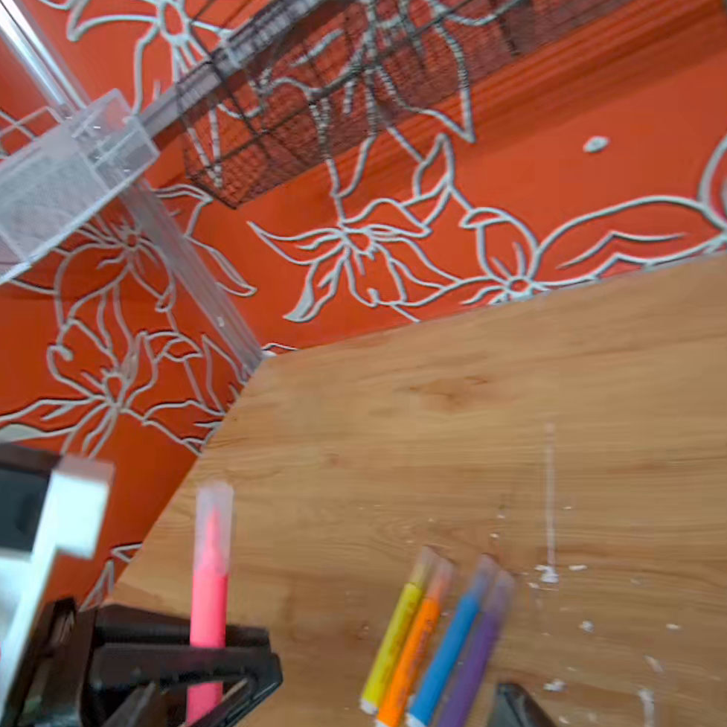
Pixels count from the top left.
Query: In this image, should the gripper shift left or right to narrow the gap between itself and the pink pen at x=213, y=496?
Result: left
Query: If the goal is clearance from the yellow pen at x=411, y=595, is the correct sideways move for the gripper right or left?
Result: left
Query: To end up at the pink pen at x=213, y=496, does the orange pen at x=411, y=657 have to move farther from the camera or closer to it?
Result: closer
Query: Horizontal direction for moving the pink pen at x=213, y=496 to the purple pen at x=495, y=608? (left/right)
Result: right
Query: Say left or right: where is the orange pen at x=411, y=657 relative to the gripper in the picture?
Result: right
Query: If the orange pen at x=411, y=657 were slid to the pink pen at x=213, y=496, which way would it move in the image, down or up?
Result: up
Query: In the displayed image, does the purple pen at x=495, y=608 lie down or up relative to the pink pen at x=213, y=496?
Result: down
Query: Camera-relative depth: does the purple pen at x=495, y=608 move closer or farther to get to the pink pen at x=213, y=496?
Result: closer
